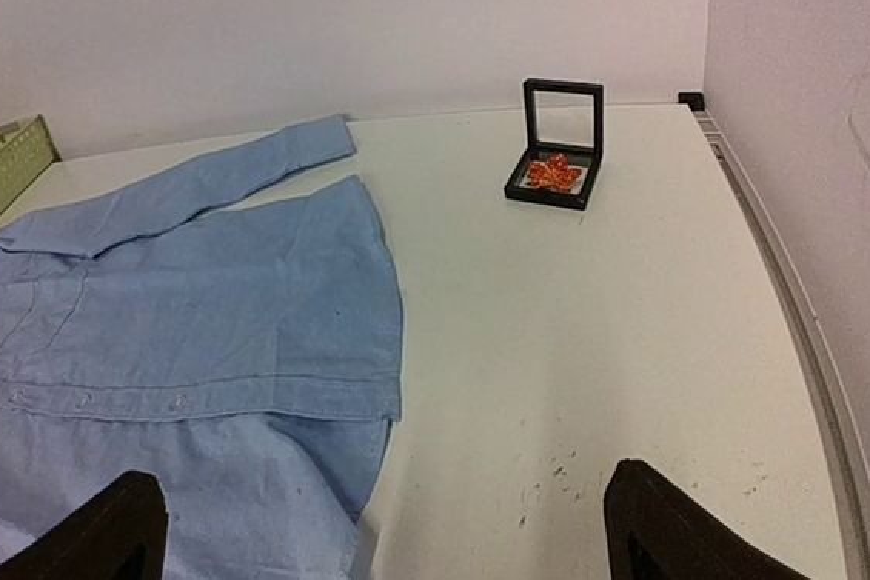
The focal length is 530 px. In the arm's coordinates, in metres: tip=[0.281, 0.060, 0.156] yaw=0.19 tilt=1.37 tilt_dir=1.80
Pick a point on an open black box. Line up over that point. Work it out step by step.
Open black box: pixel (533, 188)
Going straight down, the gripper lands: below the picture
Error right in the picture ≈ 0.096 m
Error up in the picture ≈ 0.310 m
Picture right, in the arm's axes = (cos(yaw), sin(yaw)) = (cos(0.19), sin(0.19)) = (0.982, 0.189)
Picture up, in the arm's axes = (-sin(yaw), cos(yaw)) = (-0.189, 0.982)
Move = error right × picture right + error up × picture up = 0.096 × (0.982, 0.189) + 0.310 × (-0.189, 0.982) = (0.036, 0.323) m
New position = tip + move = (0.281, 0.060) + (0.036, 0.323) = (0.317, 0.383) m
Length of the move = √(0.036² + 0.323²) = 0.325 m
Lined up to begin with (within 0.02 m)? 0.325 ≥ 0.02, so no
